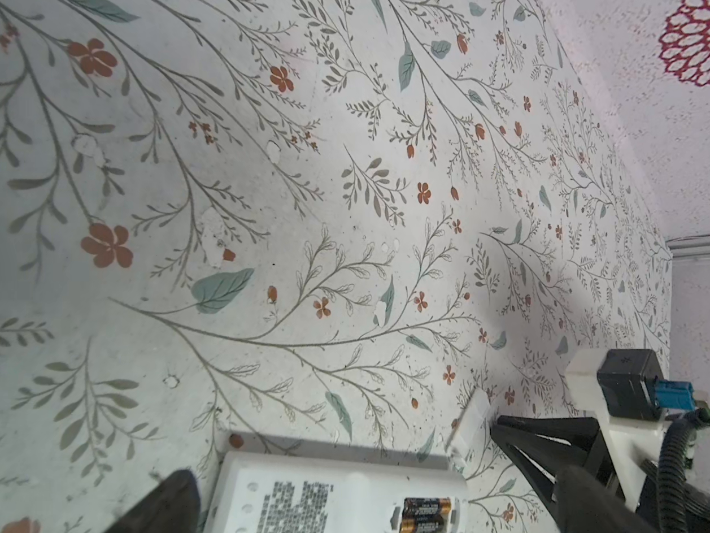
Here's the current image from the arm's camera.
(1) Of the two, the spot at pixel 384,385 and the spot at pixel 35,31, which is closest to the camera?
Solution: Looks like the spot at pixel 35,31.
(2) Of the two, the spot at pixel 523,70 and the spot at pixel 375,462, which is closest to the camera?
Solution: Looks like the spot at pixel 375,462.
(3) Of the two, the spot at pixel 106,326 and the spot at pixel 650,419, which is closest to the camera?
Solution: Looks like the spot at pixel 106,326.
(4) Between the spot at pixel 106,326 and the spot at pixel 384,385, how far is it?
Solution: Estimated: 159 millimetres.
